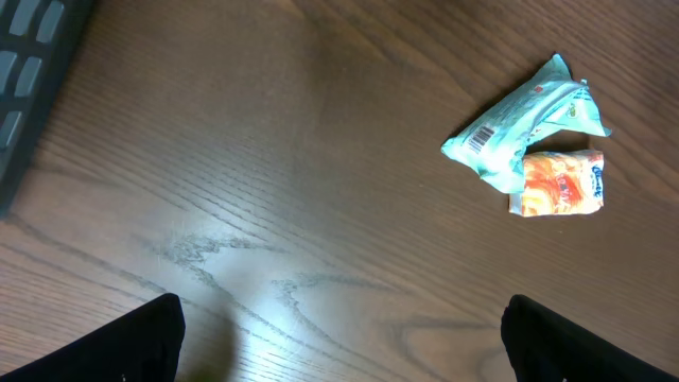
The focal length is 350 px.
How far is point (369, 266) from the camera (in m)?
0.314
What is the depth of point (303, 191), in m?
0.294
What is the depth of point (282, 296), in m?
0.309
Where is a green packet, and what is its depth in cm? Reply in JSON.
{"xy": [550, 106], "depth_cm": 26.1}
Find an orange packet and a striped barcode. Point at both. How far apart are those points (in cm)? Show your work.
Orange packet: pixel (564, 181), depth ≈ 29.0 cm
Striped barcode: pixel (484, 133), depth ≈ 27.8 cm
Difference across the image ≈ 8.4 cm
Depth difference = 29.0 - 27.8 = 1.2 cm
Total distance = √(difference across the image² + depth difference²) = √(8.4² + 1.2²) = 8.5 cm
